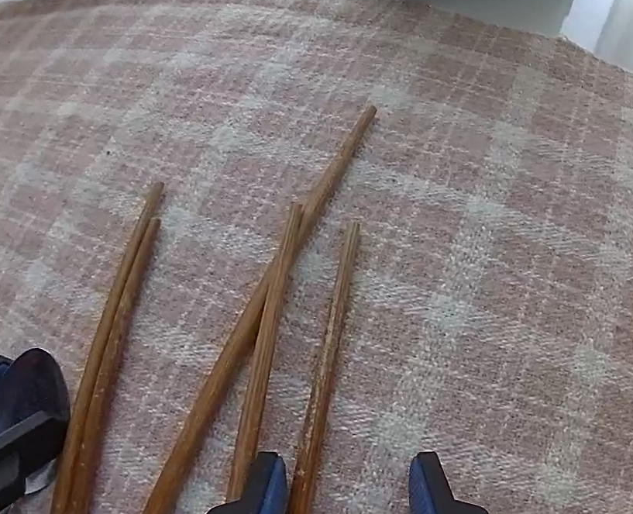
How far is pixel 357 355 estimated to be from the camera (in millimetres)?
135

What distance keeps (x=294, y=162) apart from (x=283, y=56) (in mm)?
60

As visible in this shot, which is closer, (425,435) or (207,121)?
(425,435)

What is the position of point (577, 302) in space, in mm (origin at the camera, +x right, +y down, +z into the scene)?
(82, 12, 134)

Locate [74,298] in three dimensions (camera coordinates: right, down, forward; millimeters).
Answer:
(-87, 12, 156)

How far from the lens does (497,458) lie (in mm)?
117

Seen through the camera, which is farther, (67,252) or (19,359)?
(67,252)

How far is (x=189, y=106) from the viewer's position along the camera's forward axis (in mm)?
190

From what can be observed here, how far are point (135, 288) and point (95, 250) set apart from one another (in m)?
0.027

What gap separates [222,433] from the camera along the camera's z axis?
0.129 meters

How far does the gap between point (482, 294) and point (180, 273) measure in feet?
0.317

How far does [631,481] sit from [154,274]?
0.547ft

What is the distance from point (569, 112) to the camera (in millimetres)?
167

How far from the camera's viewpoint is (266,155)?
0.171 meters

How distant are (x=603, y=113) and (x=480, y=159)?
6.6 cm

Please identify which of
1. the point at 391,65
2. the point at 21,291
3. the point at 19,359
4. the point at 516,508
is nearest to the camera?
the point at 516,508

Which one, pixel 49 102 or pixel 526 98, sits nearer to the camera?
pixel 526 98

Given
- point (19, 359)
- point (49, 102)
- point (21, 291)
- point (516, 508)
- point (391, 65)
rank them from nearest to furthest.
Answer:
point (516, 508) → point (19, 359) → point (21, 291) → point (391, 65) → point (49, 102)

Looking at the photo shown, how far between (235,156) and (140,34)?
0.115 meters

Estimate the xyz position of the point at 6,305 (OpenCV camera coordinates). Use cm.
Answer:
(-12.3, 1.4, 16.0)

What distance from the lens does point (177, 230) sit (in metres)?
0.162

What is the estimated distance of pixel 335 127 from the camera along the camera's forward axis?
0.570 ft

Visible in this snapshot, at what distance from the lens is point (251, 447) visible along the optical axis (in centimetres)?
12.0
